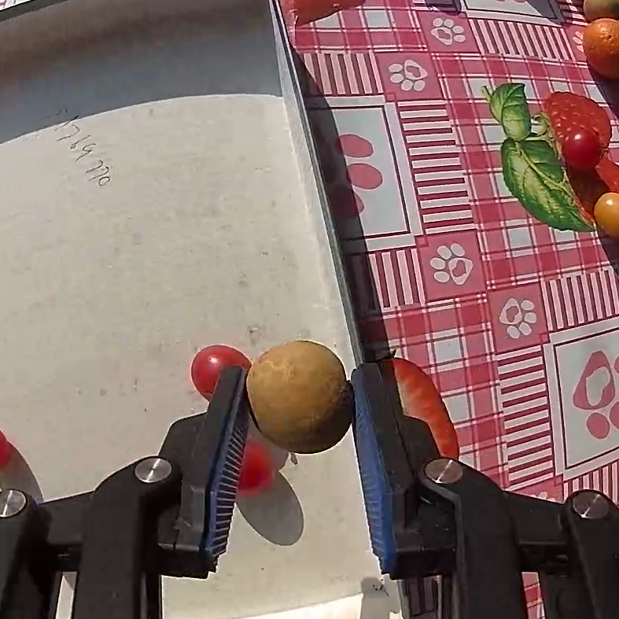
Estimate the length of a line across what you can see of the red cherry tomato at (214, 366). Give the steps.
Real size ≈ 2.1 cm
Opposite edges: (192, 384), (237, 349)
Size in pixels = √((237 − 192)² + (384 − 349)²) = 57 px
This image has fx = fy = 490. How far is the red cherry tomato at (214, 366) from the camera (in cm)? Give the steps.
Depth = focal length × real size / size in pixels = 490 × 2.1 / 57 = 18.1 cm
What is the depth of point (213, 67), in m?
0.209
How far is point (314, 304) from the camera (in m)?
0.194
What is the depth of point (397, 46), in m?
0.226
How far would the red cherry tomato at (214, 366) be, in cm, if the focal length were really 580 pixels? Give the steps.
Depth = focal length × real size / size in pixels = 580 × 2.1 / 57 = 21.4 cm
